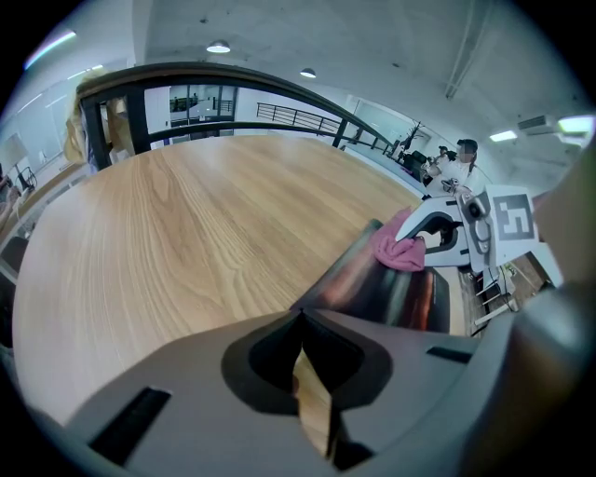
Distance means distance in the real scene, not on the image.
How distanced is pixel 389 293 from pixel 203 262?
0.201 meters

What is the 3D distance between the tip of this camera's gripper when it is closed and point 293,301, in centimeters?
1.3

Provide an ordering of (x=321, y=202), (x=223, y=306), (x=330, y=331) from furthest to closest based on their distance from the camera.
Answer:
(x=321, y=202)
(x=223, y=306)
(x=330, y=331)

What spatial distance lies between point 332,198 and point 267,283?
199 mm

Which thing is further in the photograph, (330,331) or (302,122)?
(302,122)

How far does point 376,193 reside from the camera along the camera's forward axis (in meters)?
0.352

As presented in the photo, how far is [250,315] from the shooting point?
100 millimetres

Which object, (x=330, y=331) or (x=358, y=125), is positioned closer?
(x=330, y=331)

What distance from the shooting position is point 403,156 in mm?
2216

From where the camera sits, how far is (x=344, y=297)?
0.417 feet

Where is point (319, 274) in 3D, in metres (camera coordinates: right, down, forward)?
(0.023, 0.036, 0.141)

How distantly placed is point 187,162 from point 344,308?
368 mm

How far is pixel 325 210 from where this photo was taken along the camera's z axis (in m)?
0.221

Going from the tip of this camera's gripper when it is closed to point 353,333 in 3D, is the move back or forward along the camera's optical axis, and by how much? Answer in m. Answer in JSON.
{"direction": "back", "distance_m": 0.048}

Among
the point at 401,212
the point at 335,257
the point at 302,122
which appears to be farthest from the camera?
the point at 302,122

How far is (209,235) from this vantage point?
136 millimetres

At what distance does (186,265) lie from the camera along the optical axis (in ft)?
0.356

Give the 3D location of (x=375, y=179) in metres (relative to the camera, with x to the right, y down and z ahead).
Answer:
(0.289, -0.222, 0.456)

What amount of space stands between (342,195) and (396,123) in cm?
562.7

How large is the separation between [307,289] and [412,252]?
0.127m

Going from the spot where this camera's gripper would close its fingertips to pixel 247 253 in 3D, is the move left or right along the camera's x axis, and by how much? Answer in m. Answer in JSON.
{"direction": "left", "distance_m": 0.058}

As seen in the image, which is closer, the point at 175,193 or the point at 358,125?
the point at 175,193

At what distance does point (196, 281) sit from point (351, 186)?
13.91 inches

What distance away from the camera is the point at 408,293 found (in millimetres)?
147

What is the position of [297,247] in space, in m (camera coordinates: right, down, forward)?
(0.000, 0.009, 0.156)

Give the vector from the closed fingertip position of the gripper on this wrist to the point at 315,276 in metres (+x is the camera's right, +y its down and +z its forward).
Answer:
(0.010, -0.016, 0.028)

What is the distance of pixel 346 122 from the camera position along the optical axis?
965 millimetres
